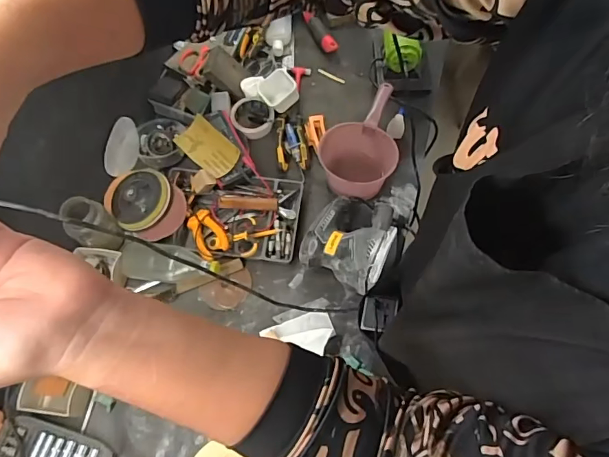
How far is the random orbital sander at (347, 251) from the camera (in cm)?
78.9
